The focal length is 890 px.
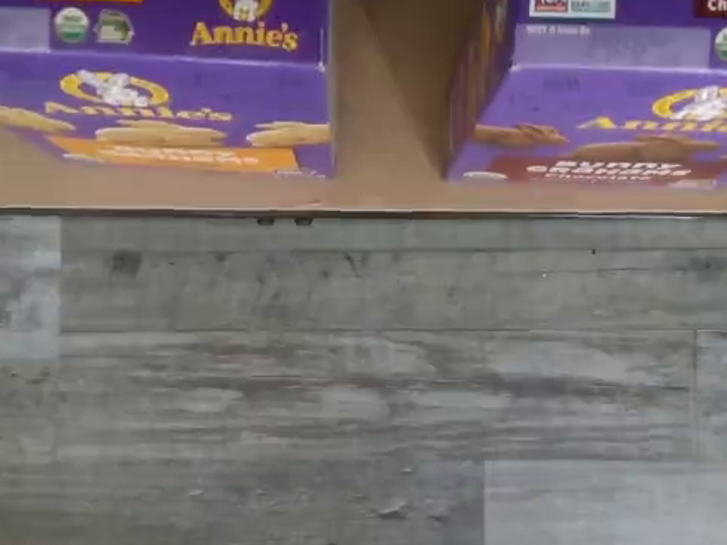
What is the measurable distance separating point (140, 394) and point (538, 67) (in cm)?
33.9

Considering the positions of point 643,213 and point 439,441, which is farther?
point 439,441

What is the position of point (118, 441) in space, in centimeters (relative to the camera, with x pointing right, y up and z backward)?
(-14.2, -9.8, -51.9)

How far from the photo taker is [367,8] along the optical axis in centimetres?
46.7

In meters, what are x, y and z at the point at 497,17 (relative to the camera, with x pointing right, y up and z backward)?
(0.043, 0.082, -0.290)

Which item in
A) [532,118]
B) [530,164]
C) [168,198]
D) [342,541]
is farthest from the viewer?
[342,541]

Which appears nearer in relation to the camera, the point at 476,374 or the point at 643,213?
the point at 643,213

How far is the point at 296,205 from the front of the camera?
464mm

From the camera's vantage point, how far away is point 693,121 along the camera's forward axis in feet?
1.031

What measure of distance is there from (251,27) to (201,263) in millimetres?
279

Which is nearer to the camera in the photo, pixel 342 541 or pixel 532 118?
pixel 532 118

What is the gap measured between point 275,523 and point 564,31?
0.350m

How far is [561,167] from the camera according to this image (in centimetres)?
40.2

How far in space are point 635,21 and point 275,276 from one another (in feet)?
0.996

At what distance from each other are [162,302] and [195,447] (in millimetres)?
87

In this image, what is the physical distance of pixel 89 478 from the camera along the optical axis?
0.517 meters

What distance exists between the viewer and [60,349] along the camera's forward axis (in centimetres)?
52.2

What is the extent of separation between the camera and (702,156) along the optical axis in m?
0.371

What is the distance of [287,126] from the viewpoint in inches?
13.34

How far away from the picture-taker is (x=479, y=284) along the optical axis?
529 mm

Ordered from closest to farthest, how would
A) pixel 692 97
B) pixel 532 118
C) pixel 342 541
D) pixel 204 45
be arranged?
pixel 204 45, pixel 692 97, pixel 532 118, pixel 342 541

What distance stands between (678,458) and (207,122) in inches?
13.71

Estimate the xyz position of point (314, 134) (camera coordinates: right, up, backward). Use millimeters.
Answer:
(-19, 54, -352)
